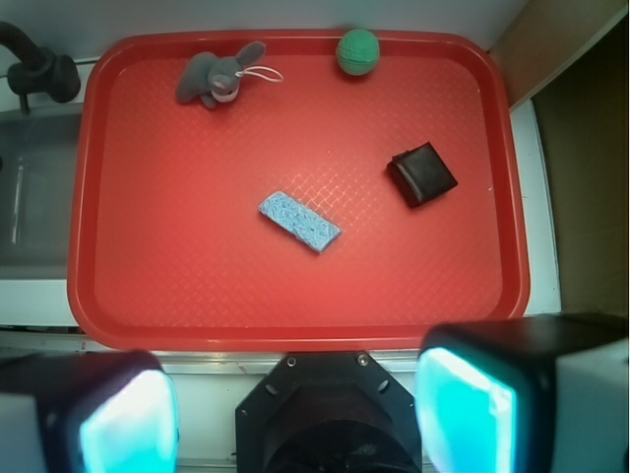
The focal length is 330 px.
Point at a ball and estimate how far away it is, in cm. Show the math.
Location: (357, 50)
Edge pixels: (337, 52), (379, 52)
Apparent size = 379 - 337 = 42 px
Actual size ≈ 4.1 cm
Depth = focal length · actual size / apparent size = 330 · 4.1 / 42 = 32.2 cm
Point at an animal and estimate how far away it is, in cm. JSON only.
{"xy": [220, 75], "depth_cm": 28.4}
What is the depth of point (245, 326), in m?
0.288
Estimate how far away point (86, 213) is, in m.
0.290
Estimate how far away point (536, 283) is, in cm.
30.6
